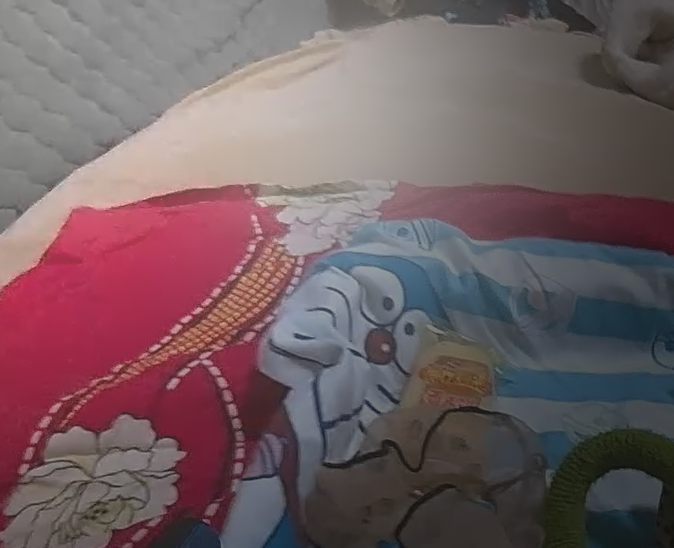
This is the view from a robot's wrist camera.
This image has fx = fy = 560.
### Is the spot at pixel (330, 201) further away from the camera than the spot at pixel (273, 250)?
Yes

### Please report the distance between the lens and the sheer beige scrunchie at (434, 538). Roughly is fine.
Roughly 170 mm

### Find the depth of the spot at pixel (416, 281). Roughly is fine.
Roughly 299 mm

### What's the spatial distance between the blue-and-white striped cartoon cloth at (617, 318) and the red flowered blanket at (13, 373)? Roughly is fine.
Roughly 362 mm

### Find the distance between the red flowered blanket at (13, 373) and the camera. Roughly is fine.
Roughly 311 mm

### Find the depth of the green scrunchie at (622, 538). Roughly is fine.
Roughly 197 mm

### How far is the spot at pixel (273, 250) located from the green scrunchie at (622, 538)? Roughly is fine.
Roughly 291 mm

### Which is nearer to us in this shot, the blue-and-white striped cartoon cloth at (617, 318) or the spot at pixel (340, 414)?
The spot at pixel (340, 414)

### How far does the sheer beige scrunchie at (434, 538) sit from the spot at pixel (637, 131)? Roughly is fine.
Roughly 679 mm

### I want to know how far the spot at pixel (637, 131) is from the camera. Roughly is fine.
Roughly 666 mm

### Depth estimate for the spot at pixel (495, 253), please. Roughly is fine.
Roughly 307 mm

